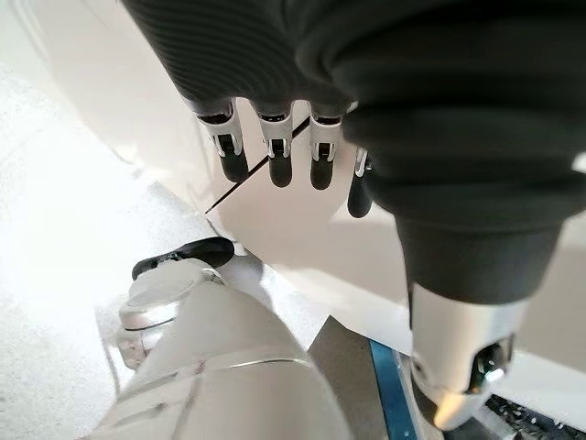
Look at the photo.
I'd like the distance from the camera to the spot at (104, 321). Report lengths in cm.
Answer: Approximately 62.6 centimeters.
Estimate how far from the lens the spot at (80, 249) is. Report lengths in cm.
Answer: Roughly 59.7 centimeters.
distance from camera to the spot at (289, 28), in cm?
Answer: It's roughly 5.8 centimeters from the lens.
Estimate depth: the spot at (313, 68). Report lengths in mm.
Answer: Looks like 62 millimeters.
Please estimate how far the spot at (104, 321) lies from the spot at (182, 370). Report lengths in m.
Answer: They're about 0.596 meters apart.
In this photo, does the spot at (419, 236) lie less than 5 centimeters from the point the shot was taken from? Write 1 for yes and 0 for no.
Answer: 0
